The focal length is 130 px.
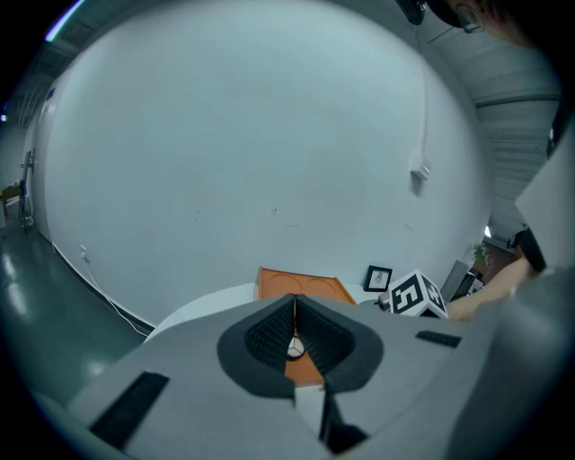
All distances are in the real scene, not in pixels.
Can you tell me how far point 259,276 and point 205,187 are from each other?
1.046ft

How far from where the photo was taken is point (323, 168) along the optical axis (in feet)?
1.315

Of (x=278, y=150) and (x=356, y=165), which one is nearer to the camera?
(x=278, y=150)

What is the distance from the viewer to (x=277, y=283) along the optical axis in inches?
12.68

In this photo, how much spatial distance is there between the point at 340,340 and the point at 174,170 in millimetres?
555

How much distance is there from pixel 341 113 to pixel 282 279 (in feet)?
1.805

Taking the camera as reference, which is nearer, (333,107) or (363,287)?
(333,107)

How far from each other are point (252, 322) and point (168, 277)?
637mm

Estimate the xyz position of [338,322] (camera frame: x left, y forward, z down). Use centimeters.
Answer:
(-2.6, 6.2, 4.9)

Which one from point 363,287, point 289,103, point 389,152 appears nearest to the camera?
point 289,103

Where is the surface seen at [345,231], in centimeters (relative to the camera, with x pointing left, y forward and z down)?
(-20.5, 47.1, 0.5)

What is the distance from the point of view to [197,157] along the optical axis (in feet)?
1.139

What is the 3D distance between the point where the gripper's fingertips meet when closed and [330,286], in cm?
30.4

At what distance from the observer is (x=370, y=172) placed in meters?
0.417

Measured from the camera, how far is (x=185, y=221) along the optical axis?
39.7cm

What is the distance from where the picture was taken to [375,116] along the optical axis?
0.356 m

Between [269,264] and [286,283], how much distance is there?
155mm

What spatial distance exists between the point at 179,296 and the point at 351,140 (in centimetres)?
91.5

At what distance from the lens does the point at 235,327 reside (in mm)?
56

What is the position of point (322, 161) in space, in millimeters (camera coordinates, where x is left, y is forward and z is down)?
(-107, 394, -217)

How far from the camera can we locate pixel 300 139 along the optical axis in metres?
0.368

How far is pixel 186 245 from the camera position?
0.421 meters

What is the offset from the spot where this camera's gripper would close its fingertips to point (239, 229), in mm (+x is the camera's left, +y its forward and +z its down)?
(169, 318, -55)

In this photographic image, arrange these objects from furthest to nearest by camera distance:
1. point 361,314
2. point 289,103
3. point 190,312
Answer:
point 289,103 > point 190,312 > point 361,314

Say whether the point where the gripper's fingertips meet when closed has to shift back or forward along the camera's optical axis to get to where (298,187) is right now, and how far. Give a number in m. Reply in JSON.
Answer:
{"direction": "forward", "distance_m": 0.301}

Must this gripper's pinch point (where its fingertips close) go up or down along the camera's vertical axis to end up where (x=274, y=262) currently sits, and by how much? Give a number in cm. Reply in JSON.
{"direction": "down", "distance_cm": 6.4}
